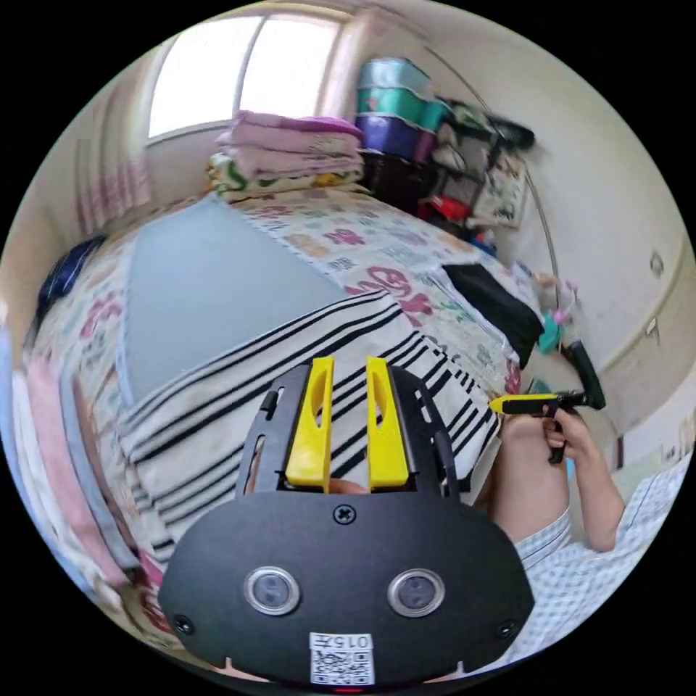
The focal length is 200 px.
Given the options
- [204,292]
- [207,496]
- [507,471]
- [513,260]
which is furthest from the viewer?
[513,260]

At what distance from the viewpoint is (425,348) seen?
0.452 meters

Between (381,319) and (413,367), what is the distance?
0.139 meters

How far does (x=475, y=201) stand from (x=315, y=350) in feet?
8.065

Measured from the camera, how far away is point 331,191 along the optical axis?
1.299m

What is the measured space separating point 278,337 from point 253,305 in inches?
7.05

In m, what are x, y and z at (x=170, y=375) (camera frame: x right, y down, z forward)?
(-0.379, 0.043, 0.328)

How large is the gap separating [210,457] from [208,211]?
1.367 meters

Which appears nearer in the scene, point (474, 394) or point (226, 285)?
point (474, 394)

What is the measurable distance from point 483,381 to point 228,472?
2.031 ft

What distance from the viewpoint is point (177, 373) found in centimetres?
33.4

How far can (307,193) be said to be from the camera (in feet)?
3.922

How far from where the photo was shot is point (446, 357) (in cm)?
46.5

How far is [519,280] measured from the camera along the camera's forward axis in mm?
979

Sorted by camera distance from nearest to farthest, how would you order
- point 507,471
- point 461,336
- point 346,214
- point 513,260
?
point 507,471
point 461,336
point 346,214
point 513,260

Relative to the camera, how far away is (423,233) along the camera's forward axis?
1.076 m

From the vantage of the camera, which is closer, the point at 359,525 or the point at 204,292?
the point at 359,525

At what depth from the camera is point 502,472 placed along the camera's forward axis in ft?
1.090

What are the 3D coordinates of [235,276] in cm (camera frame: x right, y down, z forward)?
(-34.5, -23.6, 53.5)

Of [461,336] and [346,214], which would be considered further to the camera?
[346,214]

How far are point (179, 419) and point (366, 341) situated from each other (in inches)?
15.32

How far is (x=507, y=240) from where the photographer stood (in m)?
1.737

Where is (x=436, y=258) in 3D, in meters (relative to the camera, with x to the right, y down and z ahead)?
(0.419, -0.467, 0.876)
